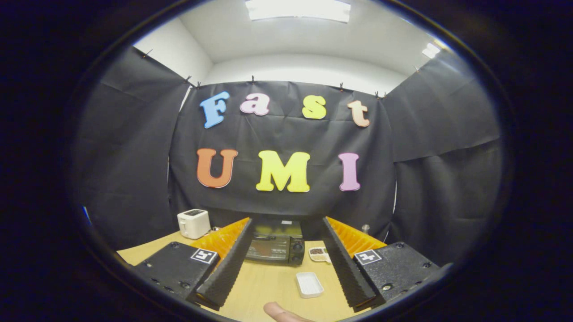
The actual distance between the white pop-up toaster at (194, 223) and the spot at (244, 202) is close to 381 millimeters.
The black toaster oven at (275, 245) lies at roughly 497 millimeters from the camera.
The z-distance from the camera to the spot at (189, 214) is 635 millimeters.
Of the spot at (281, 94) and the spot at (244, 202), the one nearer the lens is the spot at (244, 202).
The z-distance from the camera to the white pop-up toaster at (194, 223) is 585 millimeters.
